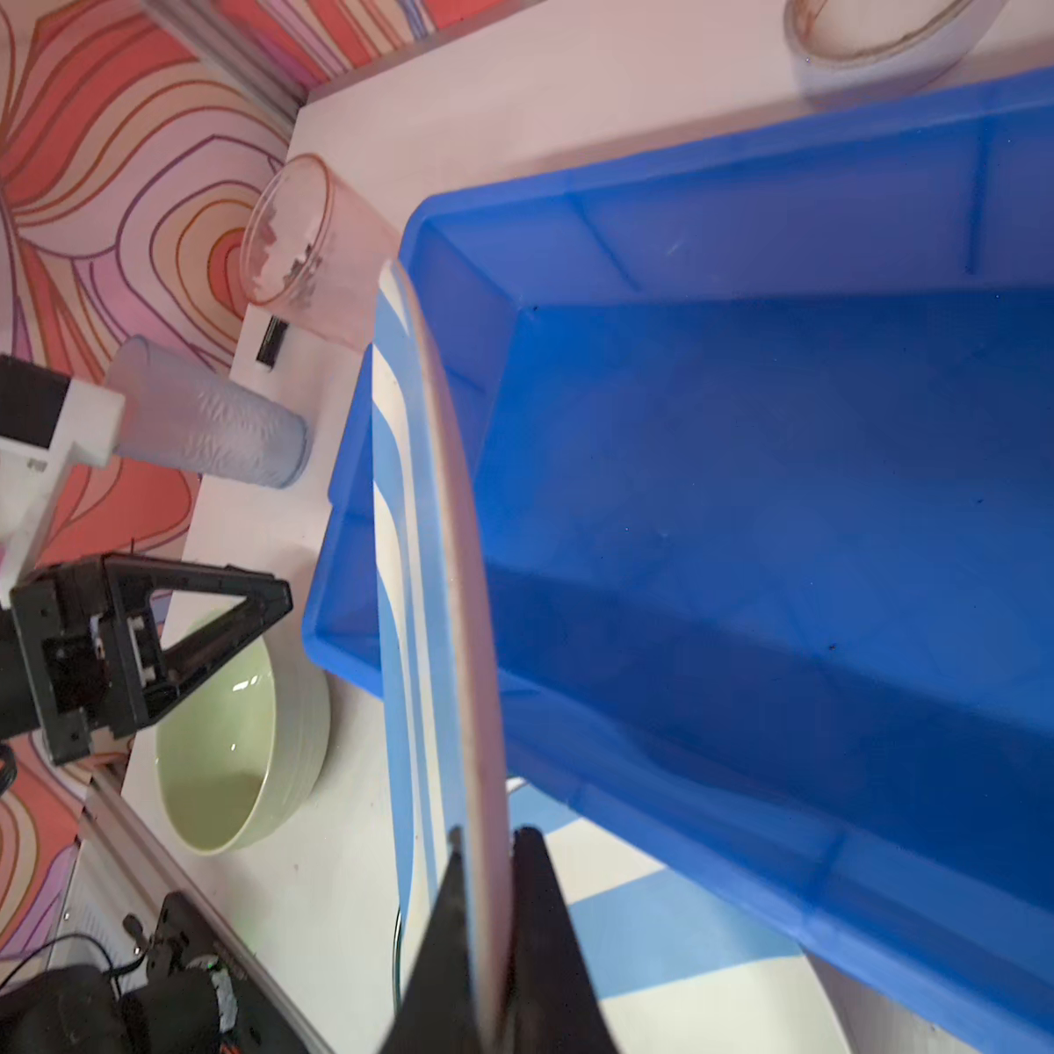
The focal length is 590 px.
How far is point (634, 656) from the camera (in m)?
0.297
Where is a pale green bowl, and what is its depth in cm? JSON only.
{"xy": [244, 740], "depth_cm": 47.6}
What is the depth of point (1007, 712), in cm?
21.6
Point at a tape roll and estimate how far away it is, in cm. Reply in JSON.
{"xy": [847, 71], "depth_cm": 27.8}
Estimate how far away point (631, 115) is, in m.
0.373
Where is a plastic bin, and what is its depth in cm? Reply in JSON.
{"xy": [917, 386], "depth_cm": 25.1}
